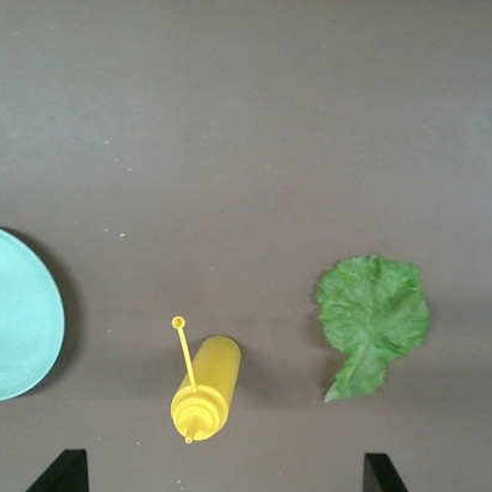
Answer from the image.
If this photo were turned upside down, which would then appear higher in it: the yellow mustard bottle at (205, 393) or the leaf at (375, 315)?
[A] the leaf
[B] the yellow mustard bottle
[B]

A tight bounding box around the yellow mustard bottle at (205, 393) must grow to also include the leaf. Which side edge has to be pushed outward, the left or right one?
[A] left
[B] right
[B]

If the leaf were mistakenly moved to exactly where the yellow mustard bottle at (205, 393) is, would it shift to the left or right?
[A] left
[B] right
[A]

